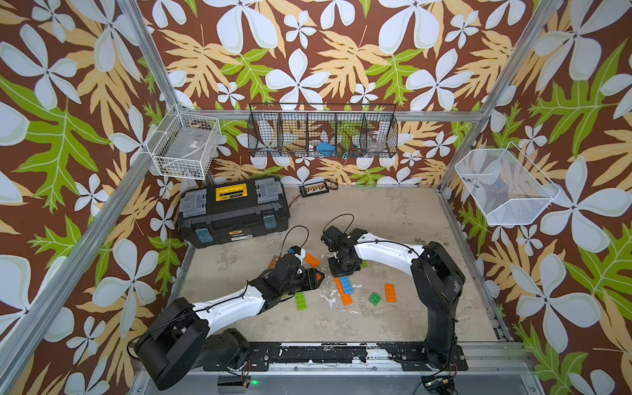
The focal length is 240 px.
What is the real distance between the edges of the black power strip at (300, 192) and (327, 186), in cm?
14.3
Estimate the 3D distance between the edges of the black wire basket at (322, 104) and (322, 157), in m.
0.212
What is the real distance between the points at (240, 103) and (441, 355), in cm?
105.5
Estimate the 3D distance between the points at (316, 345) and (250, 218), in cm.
50.0
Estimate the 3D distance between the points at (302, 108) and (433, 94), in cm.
49.8
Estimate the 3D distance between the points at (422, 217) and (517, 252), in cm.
37.9
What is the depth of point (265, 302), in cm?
61.1
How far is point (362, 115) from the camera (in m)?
0.931
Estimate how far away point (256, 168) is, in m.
1.188
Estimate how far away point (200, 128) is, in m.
0.958
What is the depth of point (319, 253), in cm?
99.5
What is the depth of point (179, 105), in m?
0.918
